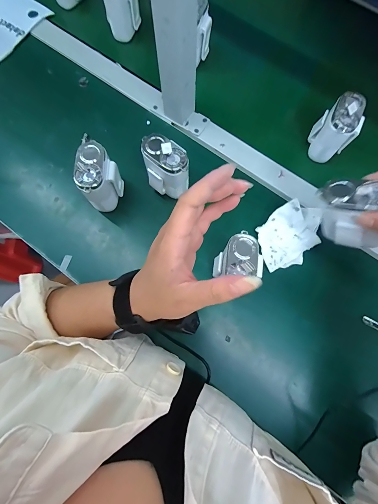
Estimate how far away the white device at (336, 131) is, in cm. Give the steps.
Endpoints: (365, 98), (308, 157)
Physical span ~ 12.2 cm
Span in the image = sqrt((365 - 308)**2 + (157 - 98)**2) = 82 px
Focal length ~ 270 px
Distance = focal length * physical span / span in the image = 270 * 12.2 / 82 = 40.2 cm
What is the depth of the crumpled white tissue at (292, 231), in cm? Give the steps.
Endpoints: (288, 201), (288, 267)
Physical span ~ 9.7 cm
Span in the image = 267 - 201 = 66 px
Distance = focal length * physical span / span in the image = 270 * 9.7 / 66 = 39.7 cm
